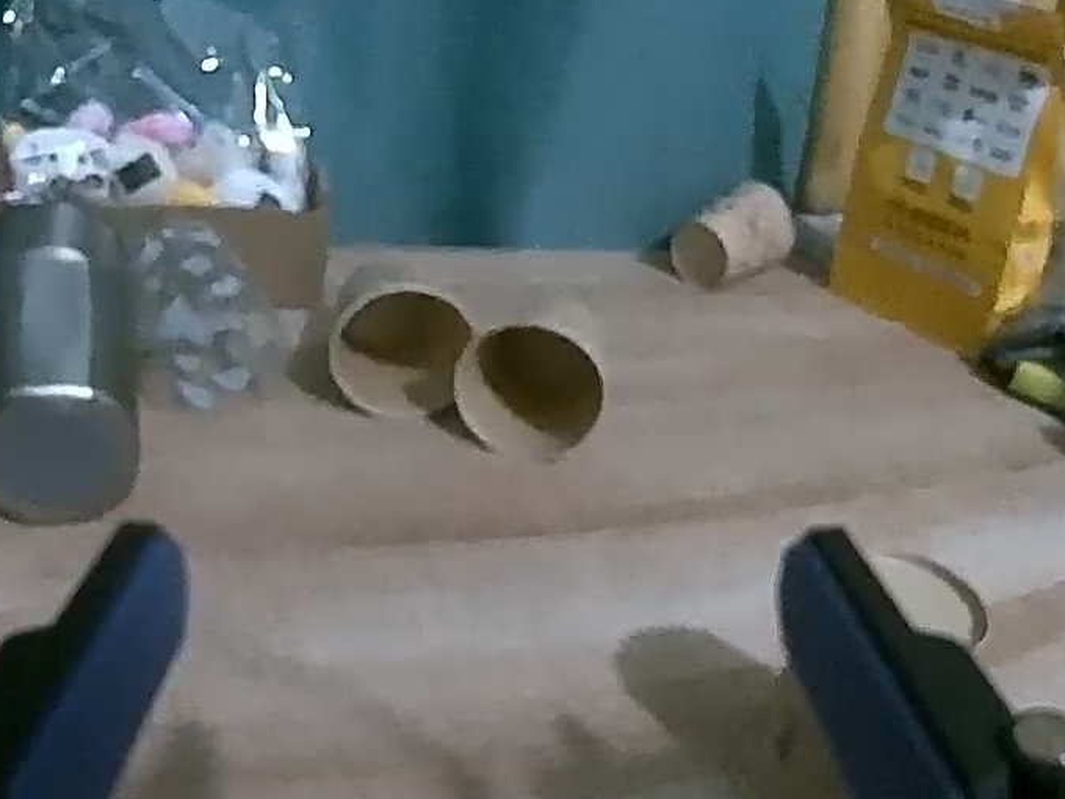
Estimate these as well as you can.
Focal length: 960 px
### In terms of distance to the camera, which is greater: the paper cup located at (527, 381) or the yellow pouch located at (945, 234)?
the yellow pouch

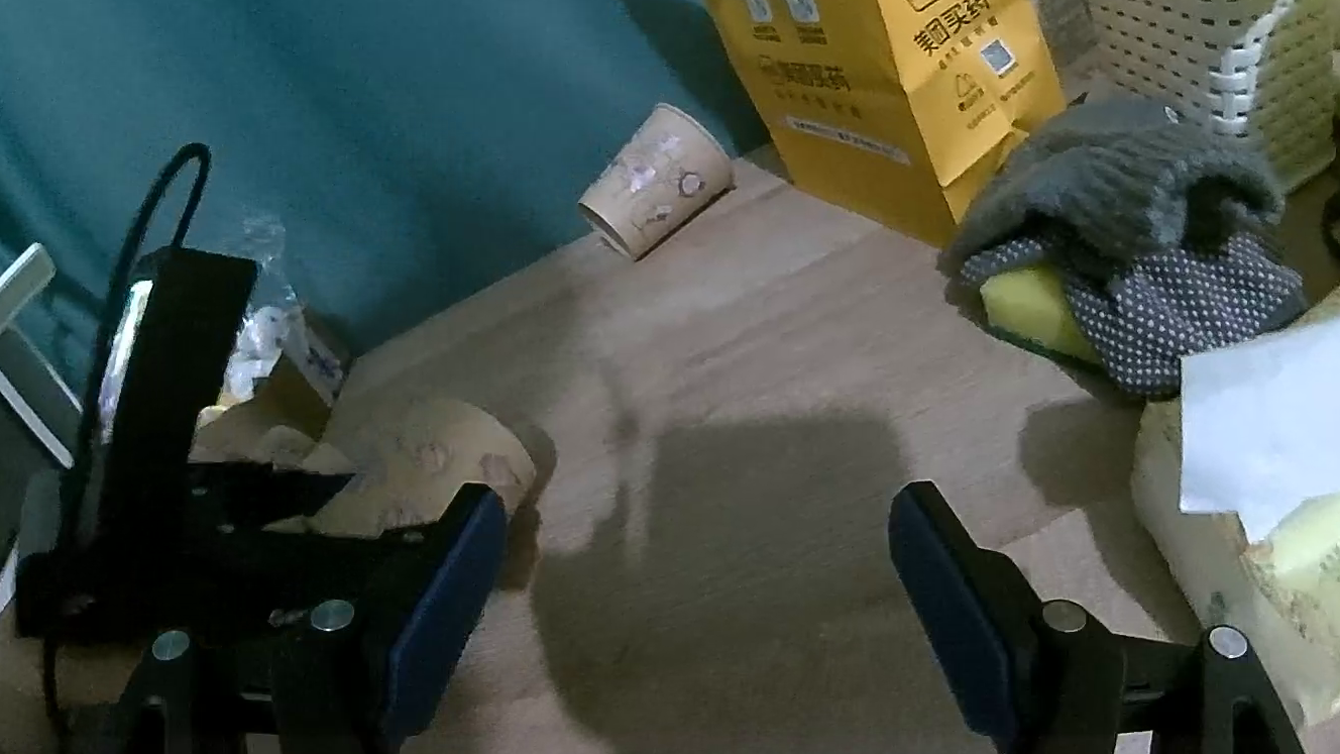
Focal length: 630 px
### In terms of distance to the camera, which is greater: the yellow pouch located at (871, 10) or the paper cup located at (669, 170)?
the paper cup

